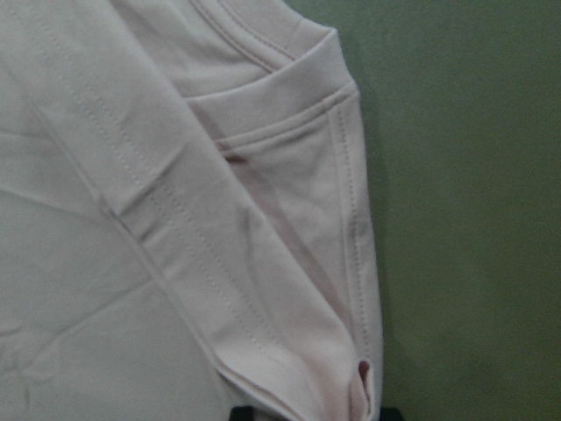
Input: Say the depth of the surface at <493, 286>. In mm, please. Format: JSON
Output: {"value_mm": 146}
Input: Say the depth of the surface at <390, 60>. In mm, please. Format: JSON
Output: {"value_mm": 147}
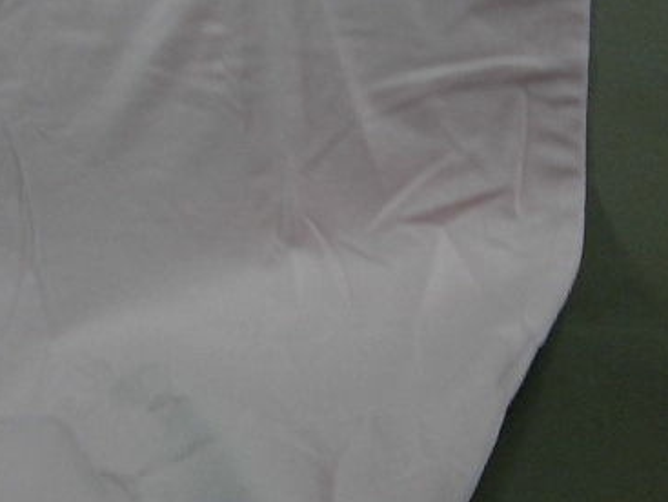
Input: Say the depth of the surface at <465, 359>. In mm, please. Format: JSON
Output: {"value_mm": 304}
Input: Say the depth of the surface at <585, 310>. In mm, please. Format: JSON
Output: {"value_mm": 305}
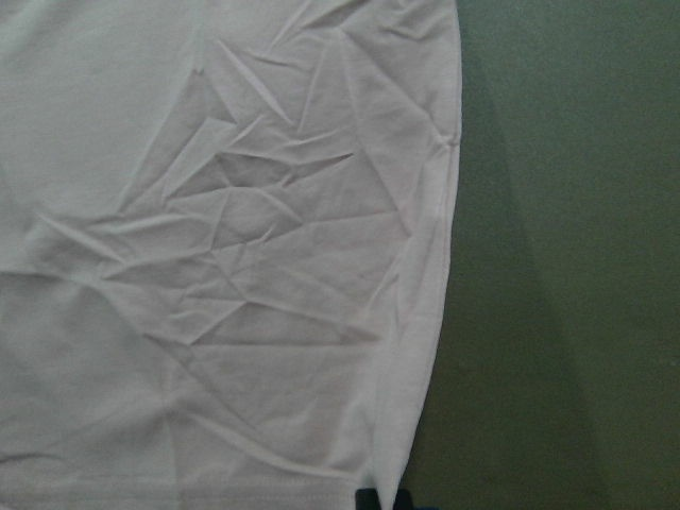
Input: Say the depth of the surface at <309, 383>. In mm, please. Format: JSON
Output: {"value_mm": 204}
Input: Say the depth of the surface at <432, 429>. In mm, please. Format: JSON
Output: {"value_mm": 193}
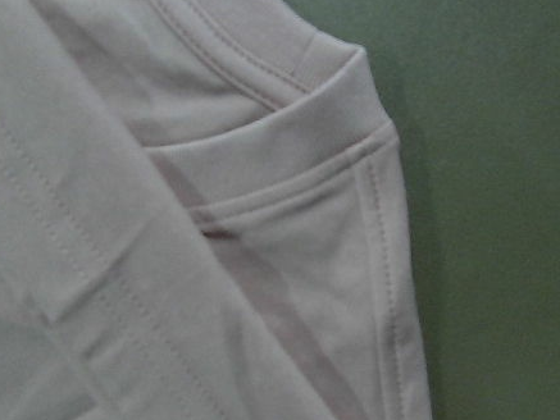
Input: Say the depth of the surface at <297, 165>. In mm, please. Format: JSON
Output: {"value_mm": 149}
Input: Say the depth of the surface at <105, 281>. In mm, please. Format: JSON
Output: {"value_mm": 153}
